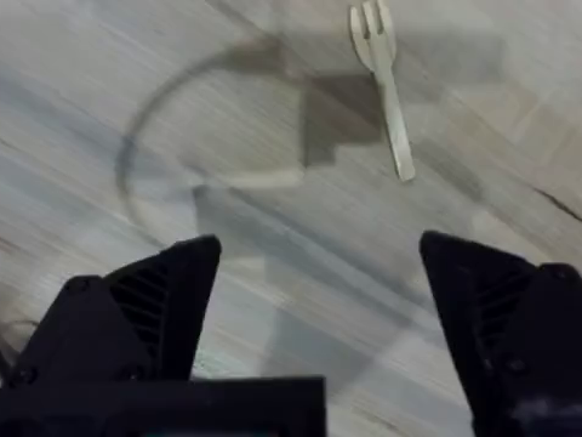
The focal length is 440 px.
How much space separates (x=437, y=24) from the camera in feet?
0.854

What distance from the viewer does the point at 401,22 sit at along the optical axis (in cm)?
25.9

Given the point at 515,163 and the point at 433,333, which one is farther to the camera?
the point at 433,333

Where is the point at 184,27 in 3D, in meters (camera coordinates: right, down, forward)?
(-0.060, -0.109, 0.255)

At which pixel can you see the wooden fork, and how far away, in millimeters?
(382, 79), 264 millimeters

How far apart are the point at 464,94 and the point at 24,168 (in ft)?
0.911

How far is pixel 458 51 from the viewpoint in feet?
0.874

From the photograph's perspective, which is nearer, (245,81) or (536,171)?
(245,81)

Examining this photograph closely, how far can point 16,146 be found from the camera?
0.905ft

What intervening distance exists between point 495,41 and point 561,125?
0.076 meters

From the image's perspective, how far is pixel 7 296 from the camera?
0.314 metres

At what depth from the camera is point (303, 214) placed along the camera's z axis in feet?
0.986

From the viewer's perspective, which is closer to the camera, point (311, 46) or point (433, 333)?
point (311, 46)

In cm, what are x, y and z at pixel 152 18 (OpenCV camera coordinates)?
(-7.8, -11.3, 25.3)

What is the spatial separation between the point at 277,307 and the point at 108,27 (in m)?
0.210

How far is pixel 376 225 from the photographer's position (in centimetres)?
30.6

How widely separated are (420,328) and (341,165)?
0.486 feet

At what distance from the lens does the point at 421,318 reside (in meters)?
0.339
